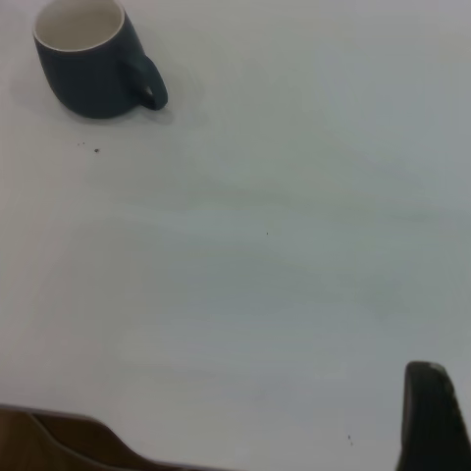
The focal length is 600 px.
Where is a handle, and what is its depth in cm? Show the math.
Location: (150, 87)
Edge pixels: (135, 55), (159, 109)
Apparent size = √((159 − 135)² + (109 − 55)²) = 59 px
Real size ≈ 5.7 cm
Distance from the camera = focal length × real size ÷ apparent size = 600 × 5.7 ÷ 59 = 58.0 cm
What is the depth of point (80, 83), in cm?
54.0
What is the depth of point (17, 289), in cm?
49.9
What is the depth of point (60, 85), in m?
0.551
